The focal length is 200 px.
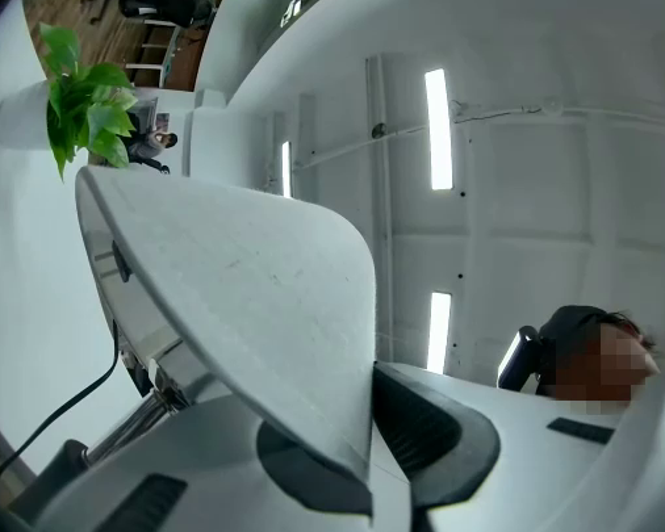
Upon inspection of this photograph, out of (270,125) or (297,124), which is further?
(270,125)

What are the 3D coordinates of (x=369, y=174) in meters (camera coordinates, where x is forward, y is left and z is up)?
(2.774, -0.530, 1.389)

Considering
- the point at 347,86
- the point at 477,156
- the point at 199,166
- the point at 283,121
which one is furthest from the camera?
the point at 283,121

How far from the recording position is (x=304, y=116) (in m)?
3.453

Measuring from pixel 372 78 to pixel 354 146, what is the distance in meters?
1.219

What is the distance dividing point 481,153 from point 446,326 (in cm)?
210.4

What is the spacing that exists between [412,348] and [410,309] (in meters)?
0.720

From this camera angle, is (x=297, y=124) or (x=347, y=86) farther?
(x=297, y=124)

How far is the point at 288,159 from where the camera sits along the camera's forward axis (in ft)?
10.394

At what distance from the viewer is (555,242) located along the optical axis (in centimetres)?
135.4

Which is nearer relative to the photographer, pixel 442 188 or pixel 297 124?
pixel 442 188

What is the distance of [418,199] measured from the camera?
2.488 meters

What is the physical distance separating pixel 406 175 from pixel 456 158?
28.87 inches

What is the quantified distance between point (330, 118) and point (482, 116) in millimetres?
2734

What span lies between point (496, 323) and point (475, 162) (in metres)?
2.116

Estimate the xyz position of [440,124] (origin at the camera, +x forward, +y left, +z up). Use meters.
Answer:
(1.370, -0.921, 1.292)

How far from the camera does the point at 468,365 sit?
2326 millimetres

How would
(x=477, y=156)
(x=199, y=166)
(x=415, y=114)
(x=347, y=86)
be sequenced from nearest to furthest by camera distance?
(x=477, y=156), (x=415, y=114), (x=347, y=86), (x=199, y=166)

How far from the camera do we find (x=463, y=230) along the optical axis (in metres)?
2.137

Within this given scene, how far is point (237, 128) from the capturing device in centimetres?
371.6

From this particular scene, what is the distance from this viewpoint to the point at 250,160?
4.114m

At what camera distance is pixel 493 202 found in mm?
1801

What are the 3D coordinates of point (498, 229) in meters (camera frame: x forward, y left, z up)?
(1.818, -1.941, 0.442)
